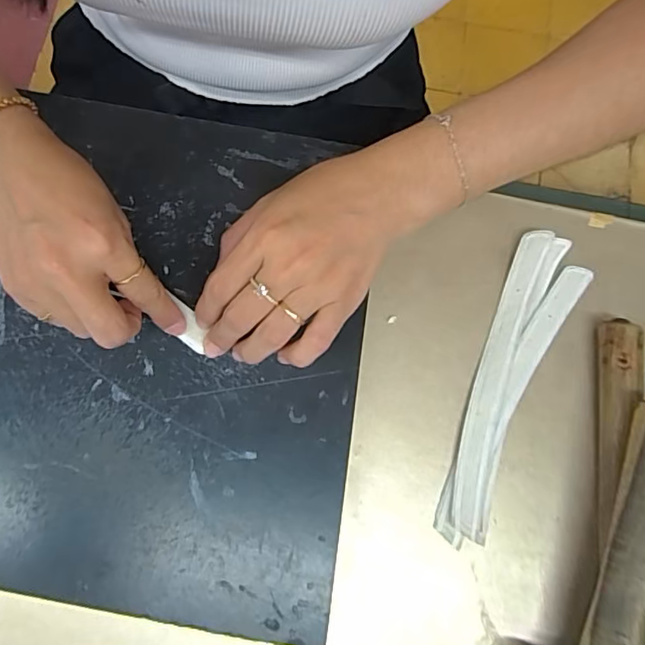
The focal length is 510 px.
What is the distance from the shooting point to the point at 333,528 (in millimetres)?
312

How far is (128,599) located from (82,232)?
0.668 ft

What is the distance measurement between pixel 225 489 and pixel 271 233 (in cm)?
15.3

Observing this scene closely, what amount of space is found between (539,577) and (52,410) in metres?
0.310

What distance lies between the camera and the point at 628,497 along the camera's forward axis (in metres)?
0.334

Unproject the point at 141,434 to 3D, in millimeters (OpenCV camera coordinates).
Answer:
(-109, 66, 298)

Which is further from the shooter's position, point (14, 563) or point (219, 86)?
point (219, 86)

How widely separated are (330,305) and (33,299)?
0.158 m

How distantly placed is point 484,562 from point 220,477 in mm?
169

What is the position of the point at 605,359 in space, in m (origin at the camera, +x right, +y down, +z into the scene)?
(0.176, 0.020, 0.364)

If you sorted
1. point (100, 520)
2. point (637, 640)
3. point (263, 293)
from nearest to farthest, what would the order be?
point (263, 293), point (100, 520), point (637, 640)

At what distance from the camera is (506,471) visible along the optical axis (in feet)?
1.169

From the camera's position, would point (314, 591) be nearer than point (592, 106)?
No

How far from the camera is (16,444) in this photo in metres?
0.284

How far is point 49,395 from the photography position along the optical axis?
11.43 inches

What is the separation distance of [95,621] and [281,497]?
12.9 centimetres

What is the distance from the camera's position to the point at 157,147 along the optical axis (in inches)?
12.60

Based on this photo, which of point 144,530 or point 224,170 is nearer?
point 144,530

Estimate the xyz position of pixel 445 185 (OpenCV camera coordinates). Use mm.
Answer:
(64, -75, 280)

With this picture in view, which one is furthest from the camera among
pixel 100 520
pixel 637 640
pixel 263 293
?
pixel 637 640

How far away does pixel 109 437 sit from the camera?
0.295 metres

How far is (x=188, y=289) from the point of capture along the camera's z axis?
314 mm

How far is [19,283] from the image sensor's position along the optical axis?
0.787 ft
